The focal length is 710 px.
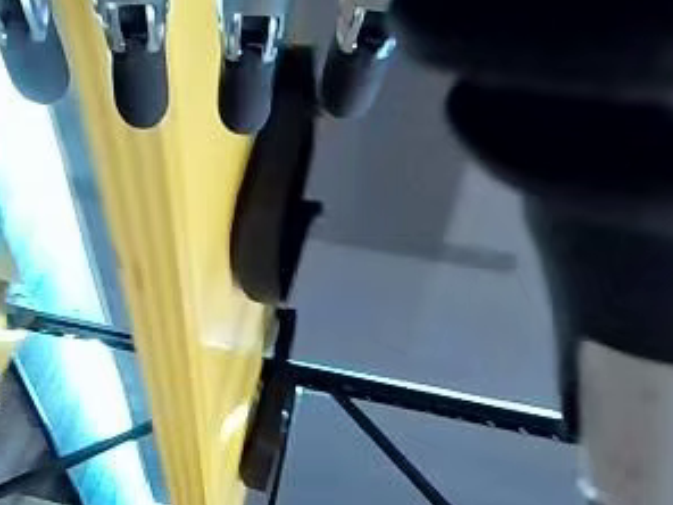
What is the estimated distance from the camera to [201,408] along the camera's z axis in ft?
1.797

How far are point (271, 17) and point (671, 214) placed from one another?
96mm

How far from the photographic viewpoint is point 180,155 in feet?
1.258

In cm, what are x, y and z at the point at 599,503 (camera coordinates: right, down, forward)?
(3.5, 3.5, 10.3)

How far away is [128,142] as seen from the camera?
0.356 metres

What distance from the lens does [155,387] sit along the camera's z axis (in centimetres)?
52.3

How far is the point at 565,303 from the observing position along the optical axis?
0.083m

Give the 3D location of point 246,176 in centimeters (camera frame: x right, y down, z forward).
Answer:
(-7.5, -6.3, 58.3)

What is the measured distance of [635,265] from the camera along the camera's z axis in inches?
2.81

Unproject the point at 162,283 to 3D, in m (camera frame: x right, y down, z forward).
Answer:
(-0.110, 0.019, 0.436)

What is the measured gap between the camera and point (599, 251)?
73 millimetres

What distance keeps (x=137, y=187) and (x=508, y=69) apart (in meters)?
0.340

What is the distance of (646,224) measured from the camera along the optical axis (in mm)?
66

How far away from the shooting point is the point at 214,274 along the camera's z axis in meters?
0.512
